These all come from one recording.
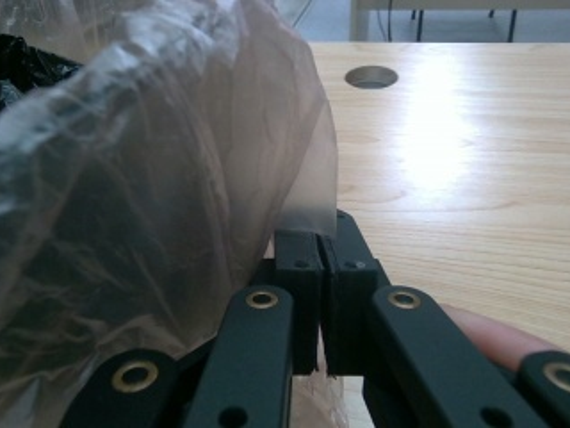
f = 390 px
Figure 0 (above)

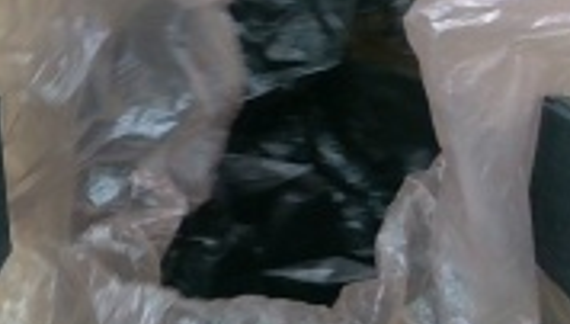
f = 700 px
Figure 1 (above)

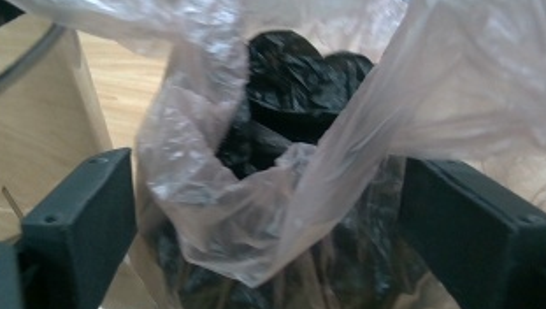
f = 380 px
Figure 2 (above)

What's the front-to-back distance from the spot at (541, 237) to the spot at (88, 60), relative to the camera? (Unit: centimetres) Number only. 35.1
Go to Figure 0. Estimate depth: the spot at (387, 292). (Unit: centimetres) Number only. 7.2
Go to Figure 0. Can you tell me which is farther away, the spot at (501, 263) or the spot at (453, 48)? spot at (453, 48)
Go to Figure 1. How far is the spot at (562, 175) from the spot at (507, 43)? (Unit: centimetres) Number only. 1.8
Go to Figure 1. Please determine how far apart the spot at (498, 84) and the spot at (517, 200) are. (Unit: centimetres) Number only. 1.6
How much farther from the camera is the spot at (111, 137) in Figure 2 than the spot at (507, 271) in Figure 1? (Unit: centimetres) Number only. 21.2
